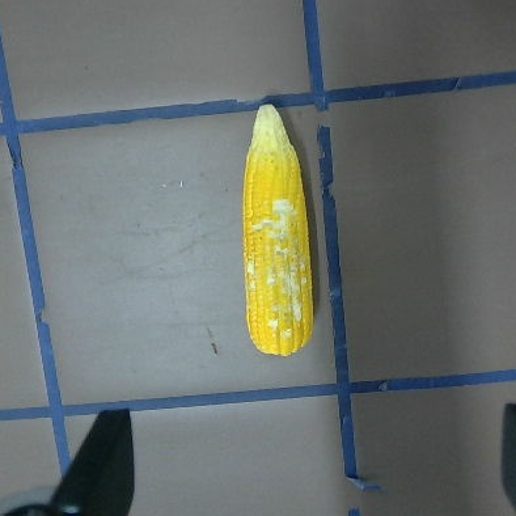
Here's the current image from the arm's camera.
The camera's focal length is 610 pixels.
Operator: Is the corn less than 0.2m from the gripper's fingertips?
[a] No
[b] Yes
Robot: [a]
